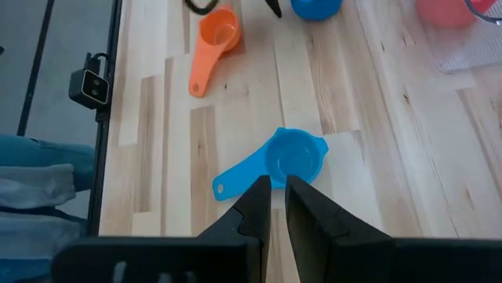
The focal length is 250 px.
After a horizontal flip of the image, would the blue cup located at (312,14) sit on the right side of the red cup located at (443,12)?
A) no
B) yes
B
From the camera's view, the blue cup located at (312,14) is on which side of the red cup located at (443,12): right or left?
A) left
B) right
A
